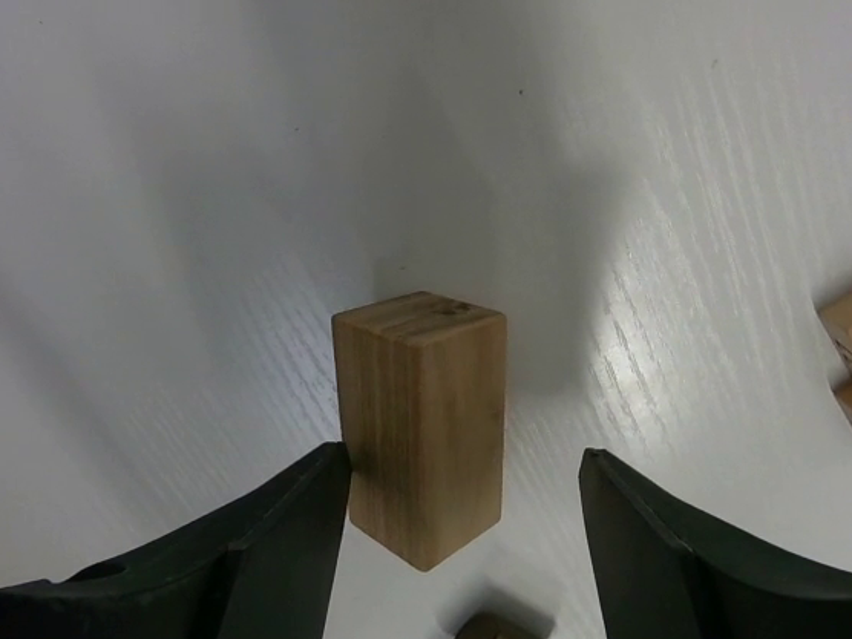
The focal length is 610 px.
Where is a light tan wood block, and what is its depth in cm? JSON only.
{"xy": [420, 359], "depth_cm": 12.3}
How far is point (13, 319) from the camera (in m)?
0.16
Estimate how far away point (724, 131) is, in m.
0.14
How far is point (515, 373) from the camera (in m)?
0.17
